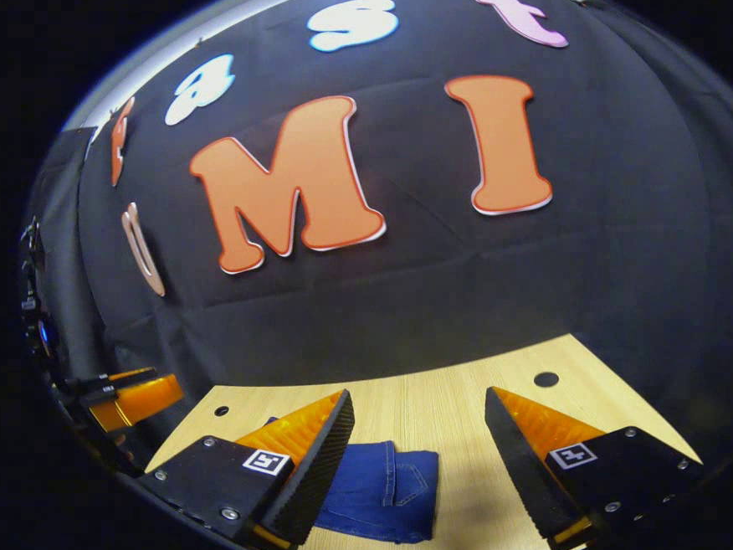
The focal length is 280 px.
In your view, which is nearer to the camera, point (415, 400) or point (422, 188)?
point (422, 188)

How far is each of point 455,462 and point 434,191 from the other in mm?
520

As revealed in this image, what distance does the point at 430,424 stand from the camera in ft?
1.397

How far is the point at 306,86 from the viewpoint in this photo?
37.2 centimetres

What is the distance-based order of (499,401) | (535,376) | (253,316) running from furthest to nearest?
1. (253,316)
2. (535,376)
3. (499,401)

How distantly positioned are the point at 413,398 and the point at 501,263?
37.6 centimetres

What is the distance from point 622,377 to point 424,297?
65.9cm

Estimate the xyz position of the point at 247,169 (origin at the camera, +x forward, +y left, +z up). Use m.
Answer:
(0.431, 0.232, 0.220)

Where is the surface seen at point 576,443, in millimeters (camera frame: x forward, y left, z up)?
(59, -78, -77)

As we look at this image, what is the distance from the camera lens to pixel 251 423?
0.551 m

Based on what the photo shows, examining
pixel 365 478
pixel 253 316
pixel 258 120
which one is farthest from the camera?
pixel 253 316

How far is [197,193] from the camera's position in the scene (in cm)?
46.0

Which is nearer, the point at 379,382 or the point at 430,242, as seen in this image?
the point at 430,242

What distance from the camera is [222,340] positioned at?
627 mm

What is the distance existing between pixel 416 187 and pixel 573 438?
1.437 ft

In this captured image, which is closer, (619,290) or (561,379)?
(561,379)

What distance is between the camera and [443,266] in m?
0.483

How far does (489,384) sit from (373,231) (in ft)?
1.419

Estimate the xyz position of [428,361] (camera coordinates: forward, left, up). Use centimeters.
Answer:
(59.5, -14.1, -23.4)

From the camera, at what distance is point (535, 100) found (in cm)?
32.9

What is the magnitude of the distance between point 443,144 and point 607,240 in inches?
17.53

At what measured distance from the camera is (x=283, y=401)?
0.632 metres

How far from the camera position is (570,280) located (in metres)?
0.471
